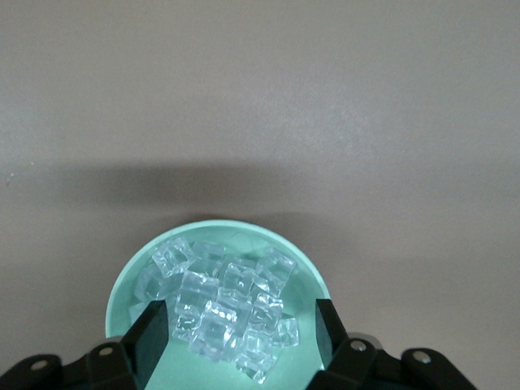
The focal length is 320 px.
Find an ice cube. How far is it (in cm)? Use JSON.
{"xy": [268, 306], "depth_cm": 21.5}
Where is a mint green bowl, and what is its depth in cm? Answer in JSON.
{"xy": [181, 370], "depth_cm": 21.4}
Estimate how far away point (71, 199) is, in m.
0.224
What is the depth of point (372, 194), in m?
0.230
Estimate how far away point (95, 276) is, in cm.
23.2
